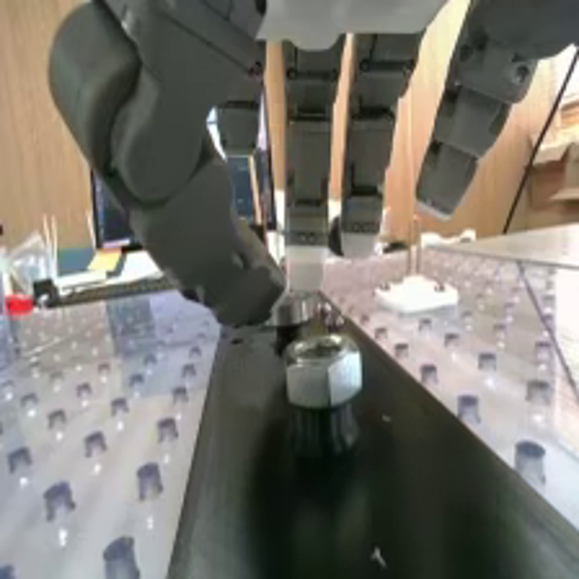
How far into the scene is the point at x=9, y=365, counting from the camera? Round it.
22 centimetres

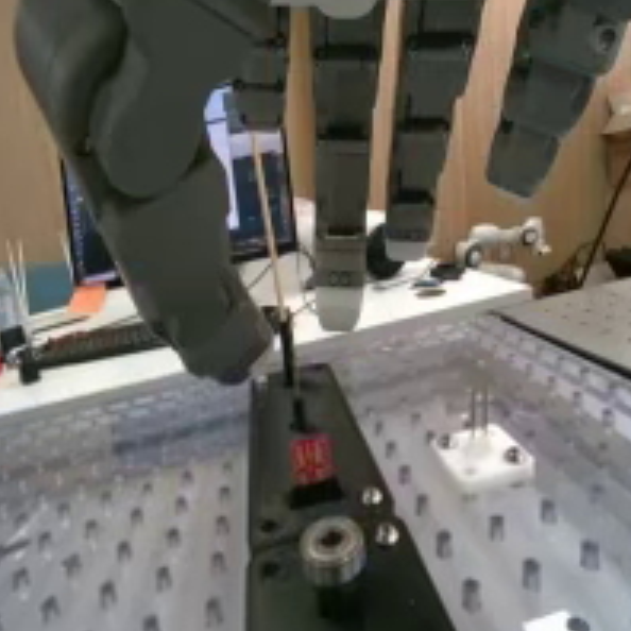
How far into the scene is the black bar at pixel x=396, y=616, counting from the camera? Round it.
15 centimetres

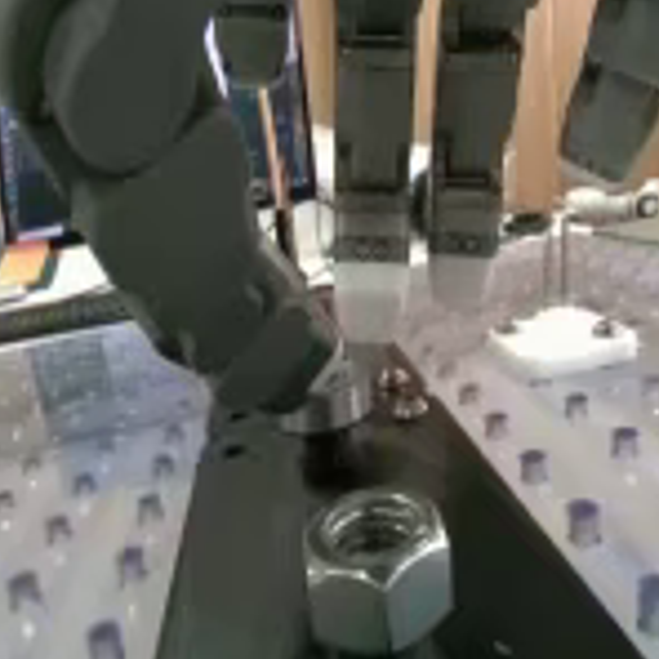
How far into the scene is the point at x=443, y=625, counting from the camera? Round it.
9 centimetres

